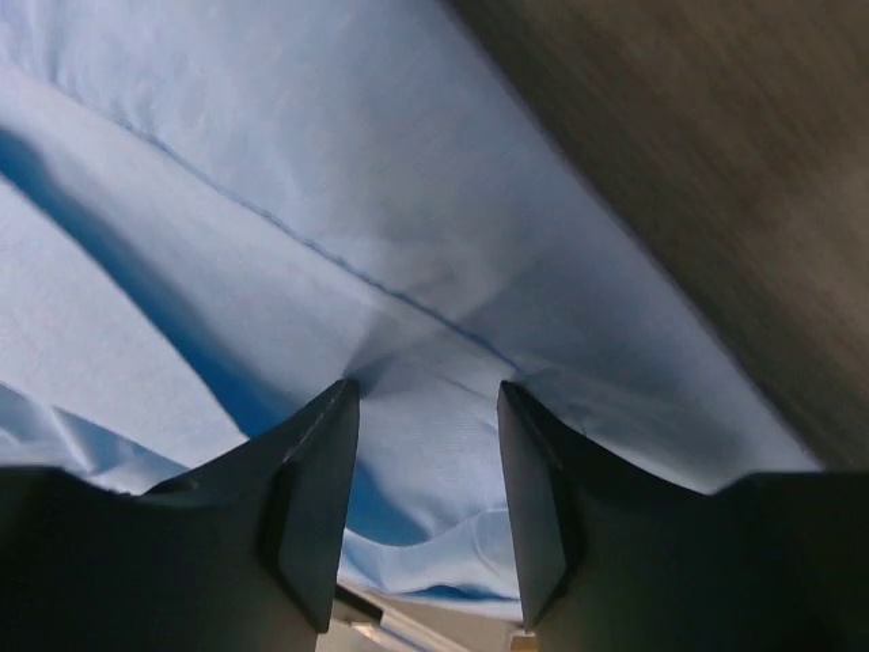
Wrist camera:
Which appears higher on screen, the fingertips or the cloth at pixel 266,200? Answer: The cloth at pixel 266,200.
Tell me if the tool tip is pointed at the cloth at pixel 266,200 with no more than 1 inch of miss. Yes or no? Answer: No.
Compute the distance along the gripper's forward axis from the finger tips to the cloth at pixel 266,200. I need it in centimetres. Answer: 1.6 centimetres.
